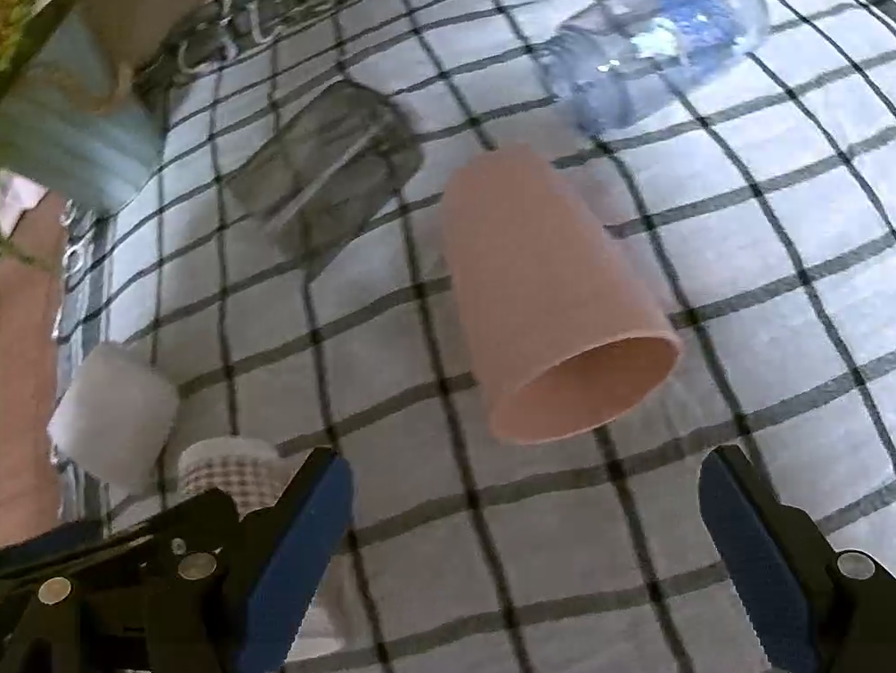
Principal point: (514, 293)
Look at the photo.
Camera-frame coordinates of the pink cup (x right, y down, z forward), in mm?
(14, 10, 169)
